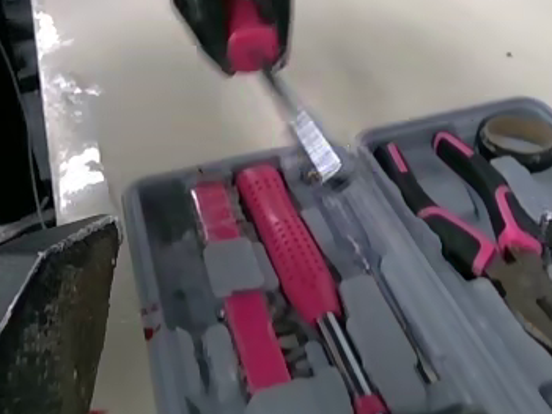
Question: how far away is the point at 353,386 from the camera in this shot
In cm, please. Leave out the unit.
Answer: 22.8

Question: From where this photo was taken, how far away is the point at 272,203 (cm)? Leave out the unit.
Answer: 30.1

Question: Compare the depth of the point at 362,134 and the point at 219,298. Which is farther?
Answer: point at 362,134

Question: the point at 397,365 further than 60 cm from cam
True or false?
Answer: false

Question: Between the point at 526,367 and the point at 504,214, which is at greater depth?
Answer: point at 504,214

